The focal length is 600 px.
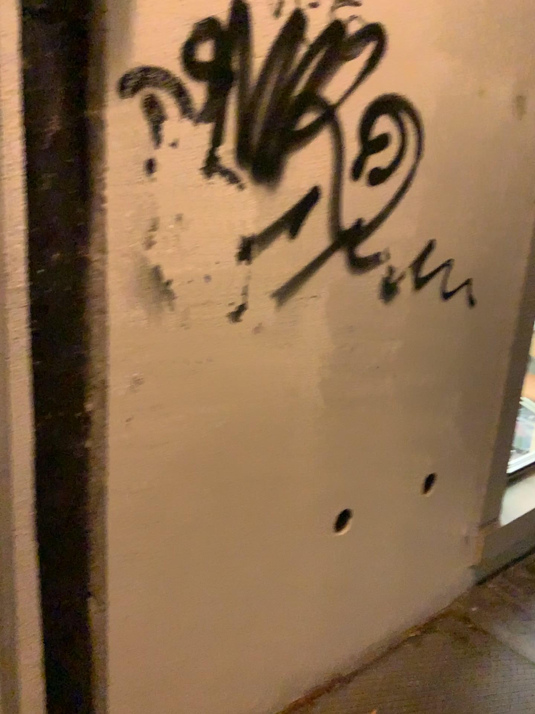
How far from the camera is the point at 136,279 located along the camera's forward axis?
1.00 m

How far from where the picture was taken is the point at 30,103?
84 centimetres

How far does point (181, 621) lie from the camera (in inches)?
49.0

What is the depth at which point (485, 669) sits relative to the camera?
180cm

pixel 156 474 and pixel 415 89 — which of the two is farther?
pixel 415 89

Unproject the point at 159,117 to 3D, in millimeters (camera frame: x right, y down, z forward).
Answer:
(-172, -371, 952)

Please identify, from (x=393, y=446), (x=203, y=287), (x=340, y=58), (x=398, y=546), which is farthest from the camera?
(x=398, y=546)

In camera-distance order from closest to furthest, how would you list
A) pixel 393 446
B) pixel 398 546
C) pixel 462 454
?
pixel 393 446
pixel 398 546
pixel 462 454

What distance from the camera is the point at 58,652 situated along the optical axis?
1.09 metres

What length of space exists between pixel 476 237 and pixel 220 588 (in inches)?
44.4

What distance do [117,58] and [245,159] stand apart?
0.27m

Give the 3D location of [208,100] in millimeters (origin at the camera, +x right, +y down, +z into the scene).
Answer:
(-99, -430, 1030)

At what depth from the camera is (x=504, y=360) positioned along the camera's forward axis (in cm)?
193

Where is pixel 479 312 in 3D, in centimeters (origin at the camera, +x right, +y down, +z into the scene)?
(63, -11, 175)

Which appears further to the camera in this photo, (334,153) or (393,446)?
(393,446)

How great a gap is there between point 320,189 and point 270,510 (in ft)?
2.34

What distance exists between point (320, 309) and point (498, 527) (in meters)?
1.38

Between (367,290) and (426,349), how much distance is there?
1.08 ft

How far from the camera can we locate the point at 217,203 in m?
1.07

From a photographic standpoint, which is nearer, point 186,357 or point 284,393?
point 186,357

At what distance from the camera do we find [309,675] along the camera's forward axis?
5.32 feet

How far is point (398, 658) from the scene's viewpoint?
1.80 m

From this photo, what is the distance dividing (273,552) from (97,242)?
2.73ft
